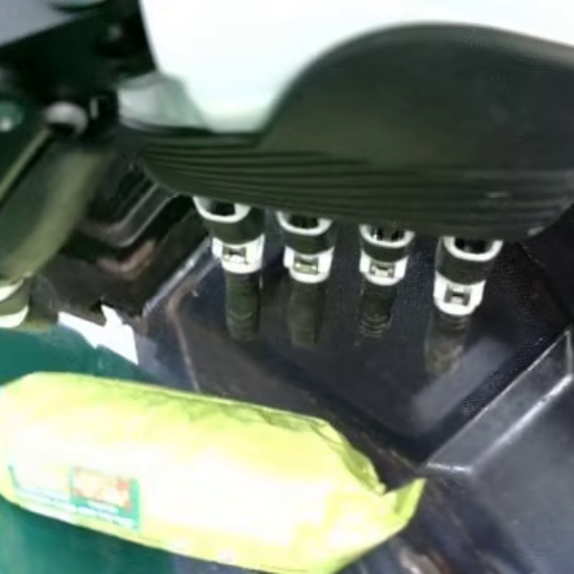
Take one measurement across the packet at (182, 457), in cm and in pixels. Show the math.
True span ≈ 5.4 cm
Opposite edges: (164, 549), (195, 393)
Span in pixels = √((195 - 164)² + (549 - 393)²) = 159 px
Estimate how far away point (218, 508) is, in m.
0.167
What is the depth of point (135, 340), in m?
0.332
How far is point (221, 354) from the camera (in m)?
0.326
